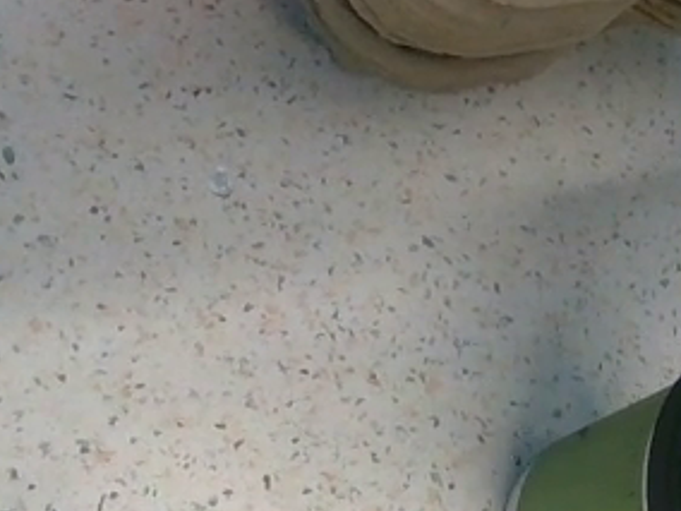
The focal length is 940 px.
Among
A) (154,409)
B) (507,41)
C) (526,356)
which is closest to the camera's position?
(507,41)

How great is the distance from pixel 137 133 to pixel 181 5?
4.8 centimetres

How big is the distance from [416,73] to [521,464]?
134 millimetres

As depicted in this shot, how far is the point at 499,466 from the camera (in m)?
0.307

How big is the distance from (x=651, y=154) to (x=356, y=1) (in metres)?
0.159

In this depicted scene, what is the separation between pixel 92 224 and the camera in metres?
0.288

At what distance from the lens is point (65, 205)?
28.7cm

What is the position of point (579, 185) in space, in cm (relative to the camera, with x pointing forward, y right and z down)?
(34.6, 9.0, -2.6)

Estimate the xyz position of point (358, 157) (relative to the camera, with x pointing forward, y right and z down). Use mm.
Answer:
(321, 7, -34)

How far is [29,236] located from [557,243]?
0.588ft

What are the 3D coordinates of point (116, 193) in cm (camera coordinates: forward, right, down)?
(29.3, -6.8, -1.9)

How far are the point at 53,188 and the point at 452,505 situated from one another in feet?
0.520

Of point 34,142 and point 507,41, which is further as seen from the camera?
point 34,142

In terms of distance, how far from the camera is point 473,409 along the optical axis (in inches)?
12.20

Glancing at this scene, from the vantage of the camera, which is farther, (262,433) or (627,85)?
(627,85)

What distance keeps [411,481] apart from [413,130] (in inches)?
4.76

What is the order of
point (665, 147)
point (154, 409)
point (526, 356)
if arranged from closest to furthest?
point (154, 409), point (526, 356), point (665, 147)

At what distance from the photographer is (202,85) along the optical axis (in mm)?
311

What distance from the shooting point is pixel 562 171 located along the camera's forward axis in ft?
1.133

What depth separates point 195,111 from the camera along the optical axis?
1.010 feet

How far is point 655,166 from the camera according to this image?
14.17 inches

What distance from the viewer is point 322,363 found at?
0.979 ft

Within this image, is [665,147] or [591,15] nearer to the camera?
[591,15]
